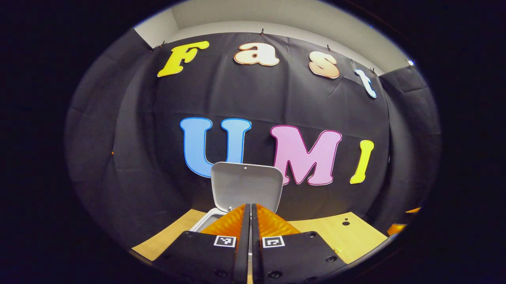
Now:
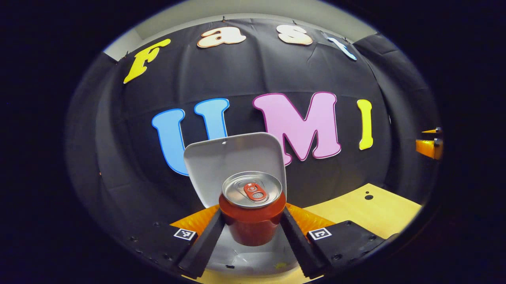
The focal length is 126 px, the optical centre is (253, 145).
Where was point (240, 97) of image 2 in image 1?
[262, 122]
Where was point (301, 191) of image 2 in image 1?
[290, 207]
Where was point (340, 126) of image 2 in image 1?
[338, 161]
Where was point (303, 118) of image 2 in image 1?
[307, 150]
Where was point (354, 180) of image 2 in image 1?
[338, 207]
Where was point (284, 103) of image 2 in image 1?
[295, 137]
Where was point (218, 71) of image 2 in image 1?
[248, 93]
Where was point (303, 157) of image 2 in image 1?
[298, 182]
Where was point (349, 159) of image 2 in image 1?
[338, 190]
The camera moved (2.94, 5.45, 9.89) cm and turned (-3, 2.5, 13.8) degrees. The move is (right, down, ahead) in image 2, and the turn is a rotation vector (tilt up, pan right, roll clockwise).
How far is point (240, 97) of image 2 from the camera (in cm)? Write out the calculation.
Match in image 1: (262, 122)
Lens distortion: too large to triangulate
Estimated depth ≈ 41.5 cm
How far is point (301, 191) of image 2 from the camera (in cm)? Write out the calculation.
Match in image 1: (290, 207)
Lens distortion: too large to triangulate
Estimated depth ≈ 51.3 cm
